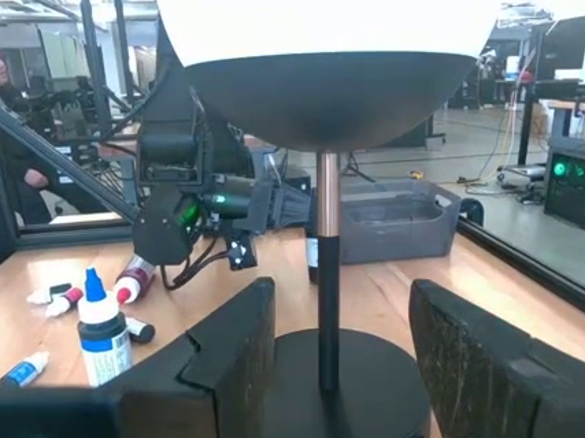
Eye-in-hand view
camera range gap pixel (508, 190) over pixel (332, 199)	3.85m
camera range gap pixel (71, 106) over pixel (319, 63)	2.92m
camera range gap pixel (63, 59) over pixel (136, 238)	3.09m
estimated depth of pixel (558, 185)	3.50m
